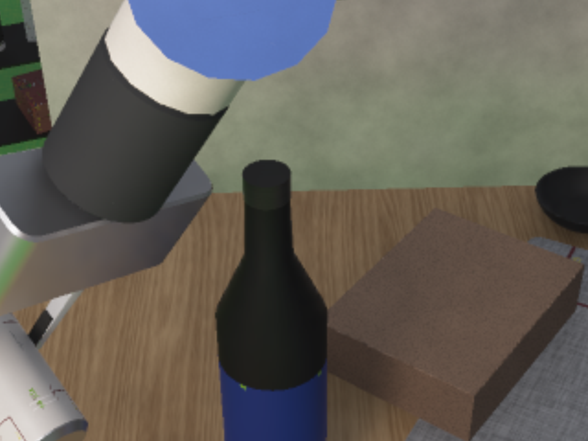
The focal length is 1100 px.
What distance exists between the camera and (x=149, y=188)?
1.626 feet

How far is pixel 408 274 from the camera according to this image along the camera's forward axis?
38.43 inches

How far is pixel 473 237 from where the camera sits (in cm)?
101.7

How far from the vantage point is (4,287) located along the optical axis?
492 millimetres

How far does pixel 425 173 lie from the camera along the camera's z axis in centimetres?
134.3

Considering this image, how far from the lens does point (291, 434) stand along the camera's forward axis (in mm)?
764

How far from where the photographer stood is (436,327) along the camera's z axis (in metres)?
0.921

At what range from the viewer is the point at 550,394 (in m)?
0.936

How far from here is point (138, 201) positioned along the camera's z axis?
499mm
